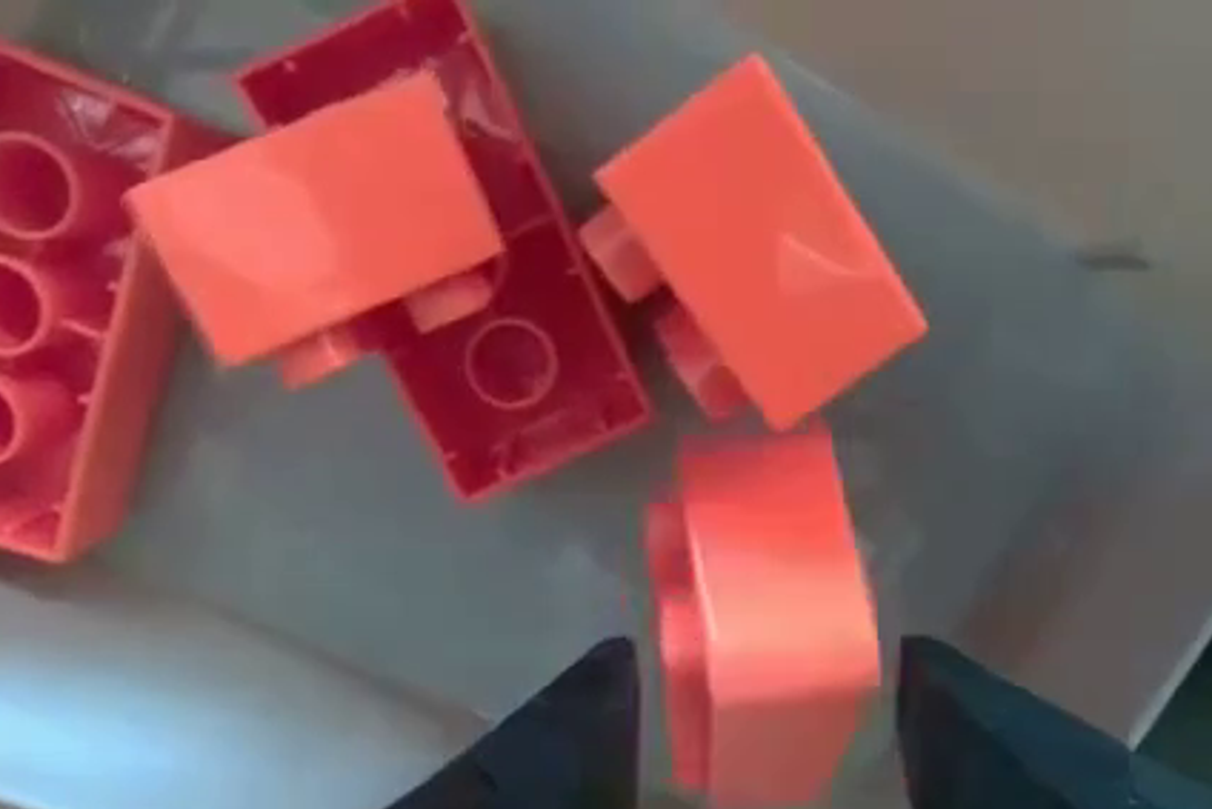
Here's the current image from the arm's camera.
the orange block at (324, 218) length estimate - 31 mm
the orange block at (324, 218) width - 19 mm
foreground pick, the orange block at (324, 218) vs the red block at (7, 327) - The orange block
